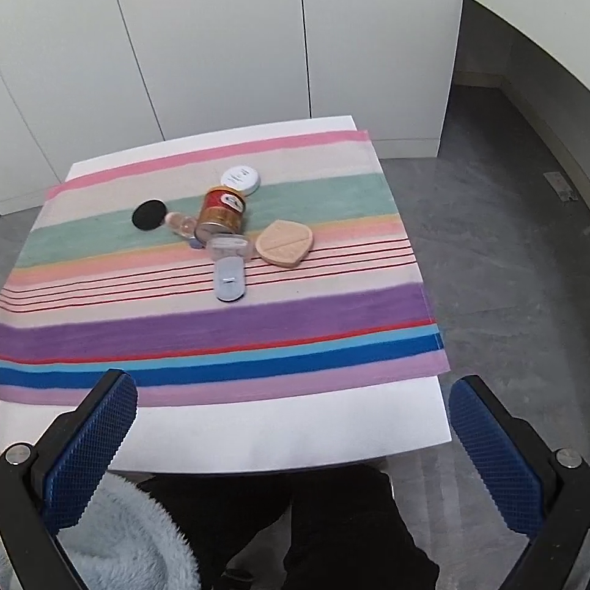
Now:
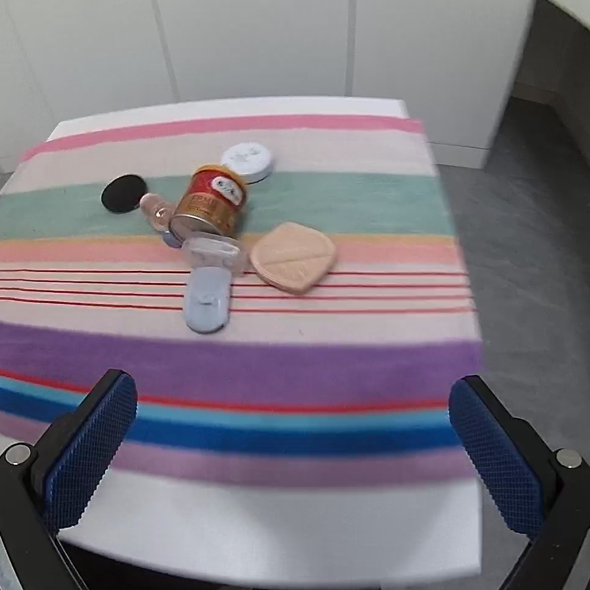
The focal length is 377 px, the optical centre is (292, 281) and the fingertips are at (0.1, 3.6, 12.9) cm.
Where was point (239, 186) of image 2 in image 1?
[240, 198]
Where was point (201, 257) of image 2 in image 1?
[221, 251]
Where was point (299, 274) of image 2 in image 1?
[291, 253]
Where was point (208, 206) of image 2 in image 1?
[222, 215]
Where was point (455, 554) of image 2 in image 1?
[430, 427]
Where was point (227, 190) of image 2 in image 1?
[232, 202]
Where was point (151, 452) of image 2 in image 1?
[204, 388]
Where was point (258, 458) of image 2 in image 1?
[280, 378]
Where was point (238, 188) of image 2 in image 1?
[239, 200]
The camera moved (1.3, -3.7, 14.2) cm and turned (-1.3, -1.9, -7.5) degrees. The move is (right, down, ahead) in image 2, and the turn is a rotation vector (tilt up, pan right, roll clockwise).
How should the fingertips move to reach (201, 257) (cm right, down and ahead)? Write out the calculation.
In image 1: (221, 251)
Lens distortion: small
Corrected for the turn = (221, 251) rotated by (1.3, 1.9, 7.5) degrees = (239, 234)
Disparity in x = 239 − 201 = 38 px
Pixels from centre = 239 − 292 = -53 px
Depth = (focal length × move right − pixels from centre × move ahead) / disparity = (377 × 1.3 − (-53) × 14.2) / 38 = (490.1 − (-752.6)) / 38 = 1242.7 / 38 = 32.7 cm
Right of the camera = (x − centre x) × depth / focal length = (201 − 292) × 32.7 / 377 = -7.9 cm
Down from the camera = (y − centre y) × depth / focal length = (257 − 281) × 32.7 / 377 = -2.1 cm
Offset = (right, down, depth) − fingertips = (-7.9, -2.1, 32.7) − (0.1, 3.6, 12.9) = (-8.0, -5.7, 19.8) cm
Between the fingers? no
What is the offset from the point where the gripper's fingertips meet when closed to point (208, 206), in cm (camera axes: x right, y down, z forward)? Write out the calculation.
In image 1: (222, 215)
Lens distortion: small
Corrected for the turn = (222, 215) rotated by (1.3, 1.9, 7.5) degrees = (244, 199)
Disparity in x = 244 − 208 = 36 px
Pixels from centre = 244 − 292 = -48 px
Depth = (focal length × move right − pixels from centre × move ahead) / disparity = (377 × 1.3 − (-48) × 14.2) / 36 = (490.1 − (-681.6)) / 36 = 1171.7 / 36 = 32.5 cm
Right of the camera ≈ -7.4 cm
Down from the camera ≈ -6.7 cm
Offset = (right, down, depth) − fingertips = (-7.4, -6.7, 32.5) − (0.1, 3.6, 12.9) = (-7.5, -10.3, 19.6) cm
Between the fingers? no
